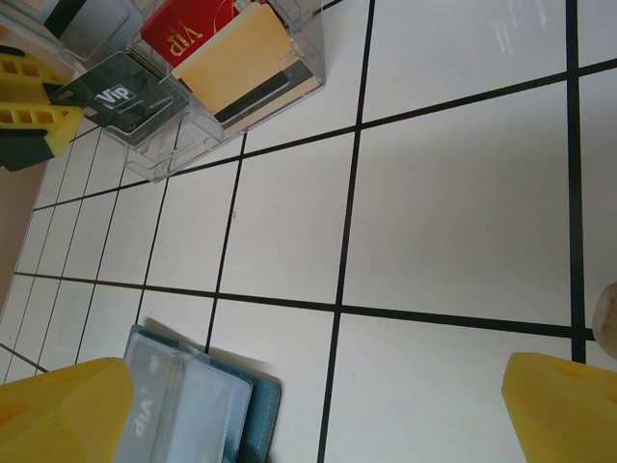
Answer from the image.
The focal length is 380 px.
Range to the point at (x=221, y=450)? 19.5 centimeters
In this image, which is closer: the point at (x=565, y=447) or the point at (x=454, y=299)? the point at (x=565, y=447)
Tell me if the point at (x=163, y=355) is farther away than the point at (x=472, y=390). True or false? true
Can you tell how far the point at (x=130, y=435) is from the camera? 25.5 centimeters
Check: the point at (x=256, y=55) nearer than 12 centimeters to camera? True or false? false
